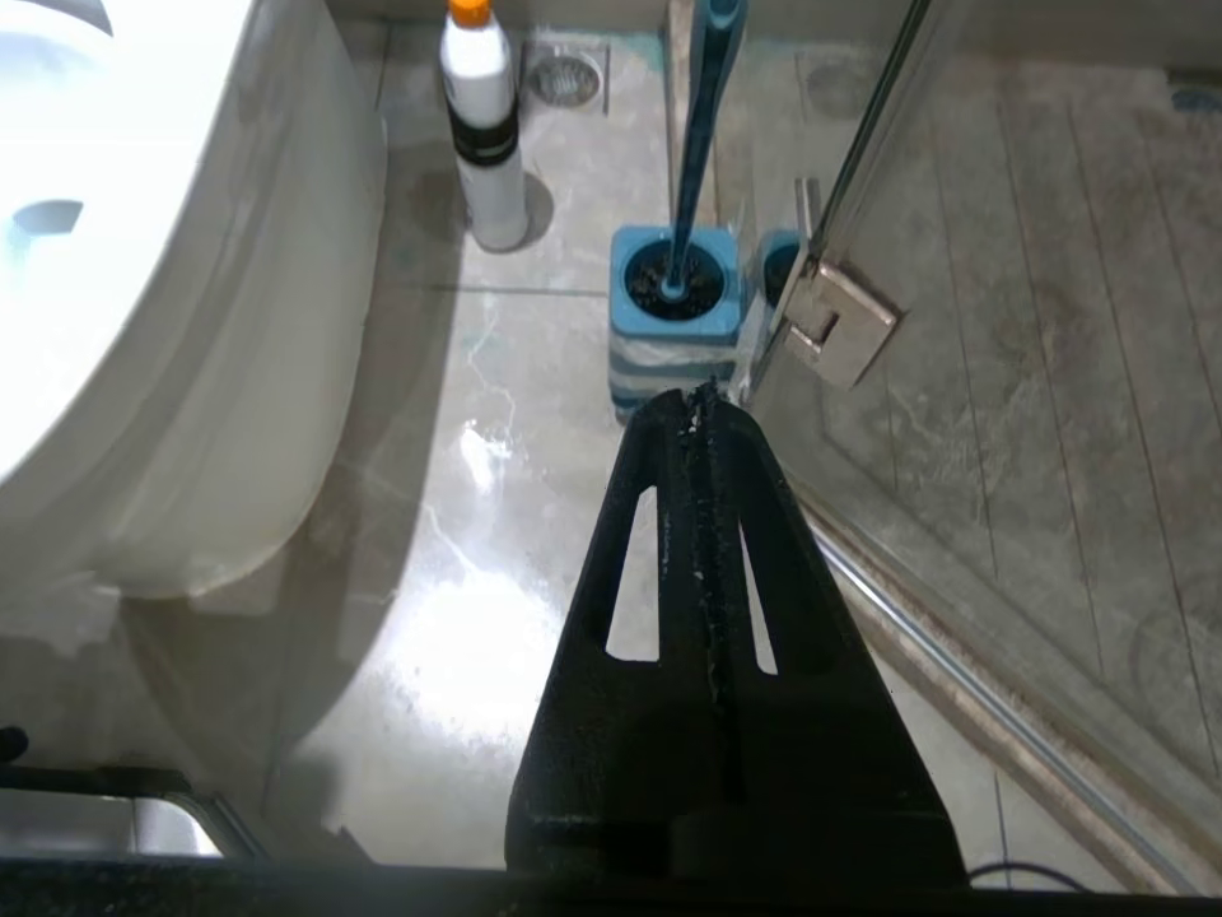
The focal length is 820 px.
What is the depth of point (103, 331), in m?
0.344
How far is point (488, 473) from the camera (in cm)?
75.2
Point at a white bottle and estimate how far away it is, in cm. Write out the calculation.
Position in the image: (479, 61)
Edges: (453, 128), (517, 119)
Span in pixels = sqrt((517 - 453)^2 + (128 - 119)^2) = 65 px
True span ≈ 5.4 cm
Distance = focal length * true span / span in pixels = 820 * 5.4 / 65 = 68.1 cm
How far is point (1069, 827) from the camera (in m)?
0.634
